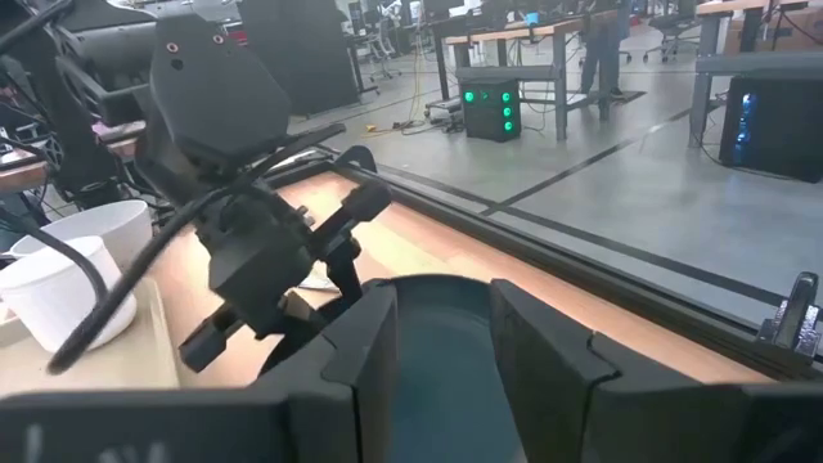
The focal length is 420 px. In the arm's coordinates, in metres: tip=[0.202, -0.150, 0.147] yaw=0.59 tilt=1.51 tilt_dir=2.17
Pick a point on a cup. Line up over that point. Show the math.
Cup: pixel (46, 291)
Where the gripper would land: below the picture
Error right in the picture ≈ -0.356 m
Error up in the picture ≈ 0.224 m
Picture right, in the arm's axes = (cos(yaw), sin(yaw)) = (cos(0.59), sin(0.59)) = (0.831, 0.556)
Picture up, in the arm's axes = (-sin(yaw), cos(yaw)) = (-0.556, 0.831)
Move = error right × picture right + error up × picture up = -0.356 × (0.831, 0.556) + 0.224 × (-0.556, 0.831) = (-0.420, -0.012) m
New position = tip + move = (0.202, -0.150) + (-0.420, -0.012) = (-0.218, -0.162) m
Distance to move = √((-0.420)² + (-0.012)²) = 0.420 m
Lined up before the move (within 0.02 m)? 0.420 ≥ 0.02, so no
